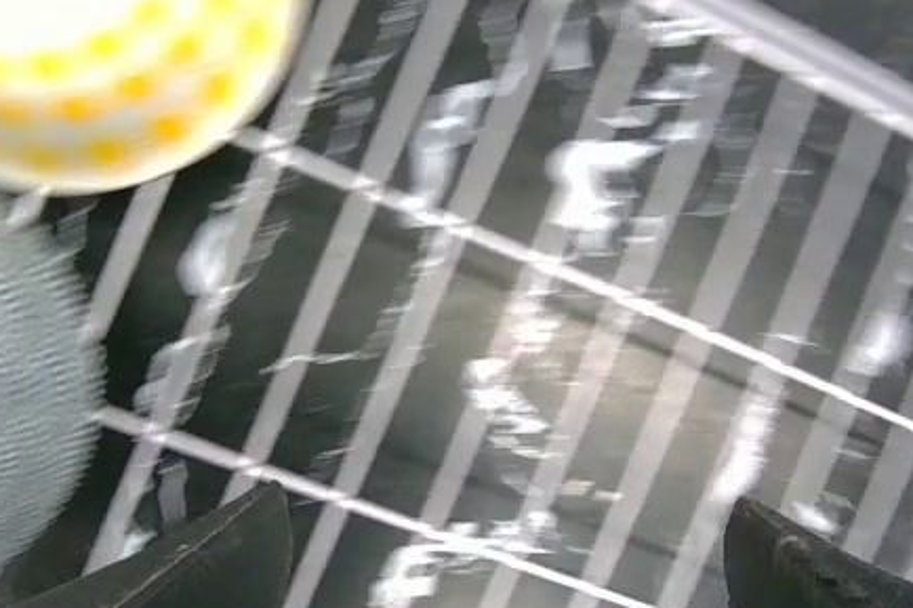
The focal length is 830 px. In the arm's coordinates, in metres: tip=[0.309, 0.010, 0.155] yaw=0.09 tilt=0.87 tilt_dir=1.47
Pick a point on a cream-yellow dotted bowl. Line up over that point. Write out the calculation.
Cream-yellow dotted bowl: at (57, 43)
Going straight down, the gripper lands at: (426, 451)
Error right in the image ≈ -0.089 m
Error up in the image ≈ 0.095 m
Image right, in the arm's axes = (cos(yaw), sin(yaw)) = (cos(0.09), sin(0.09)) = (0.996, 0.090)
Image up, in the arm's axes = (-sin(yaw), cos(yaw)) = (-0.090, 0.996)
Move = error right * image right + error up * image up = -0.089 * (0.996, 0.090) + 0.095 * (-0.090, 0.996) = (-0.097, 0.087) m
Goal = tip + move = (0.309, 0.010) + (-0.097, 0.087) = (0.212, 0.097) m
Length of the move = sqrt((-0.097)^2 + 0.087^2) = 0.130 m
Lined up before the move (within 0.02 m)? 0.130 >= 0.02, so no
